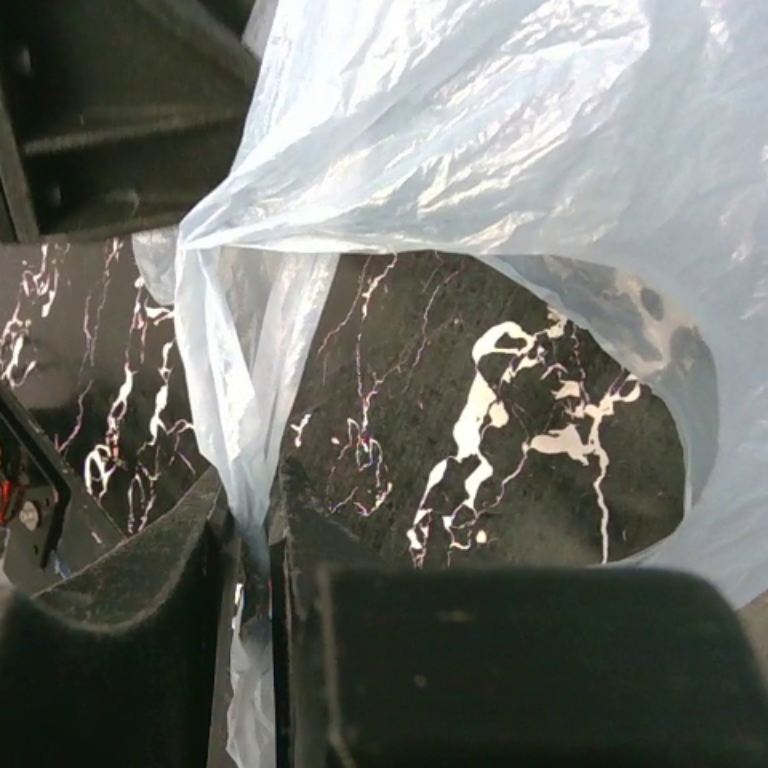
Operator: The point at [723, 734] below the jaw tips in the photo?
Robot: Yes.
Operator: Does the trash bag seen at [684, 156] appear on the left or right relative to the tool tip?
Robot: Should be right.
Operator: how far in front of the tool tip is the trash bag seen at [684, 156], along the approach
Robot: That'd be 8.0 centimetres.
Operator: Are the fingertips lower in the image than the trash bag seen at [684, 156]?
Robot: Yes.
